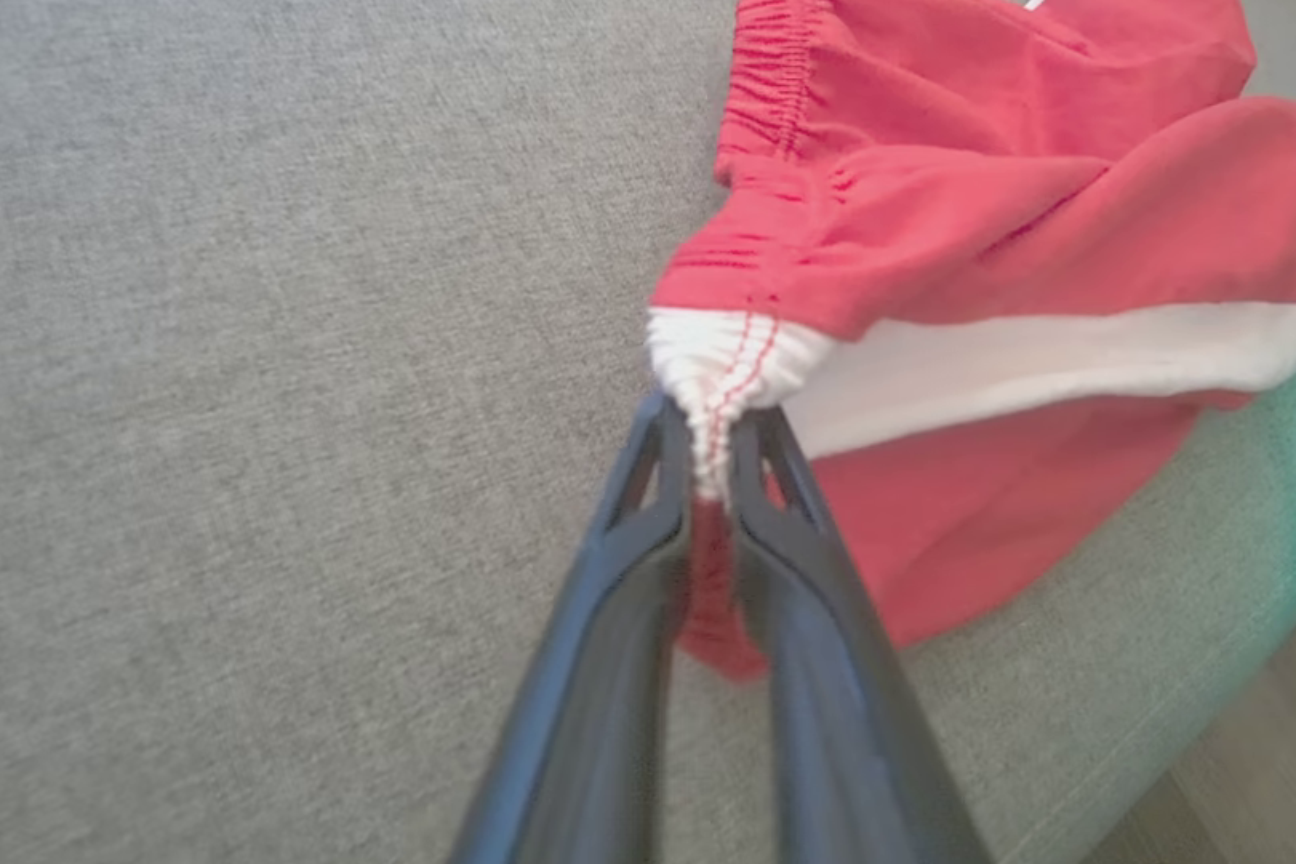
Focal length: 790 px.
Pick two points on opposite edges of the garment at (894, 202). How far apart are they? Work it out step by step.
True size ≈ 15.5 cm
Endpoints: (737, 6), (1127, 495)
Size in pixels = √((1127 − 737)² + (495 − 6)²) = 625 px
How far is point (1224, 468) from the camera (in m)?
0.246
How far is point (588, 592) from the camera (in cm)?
7.3
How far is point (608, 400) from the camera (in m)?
0.159
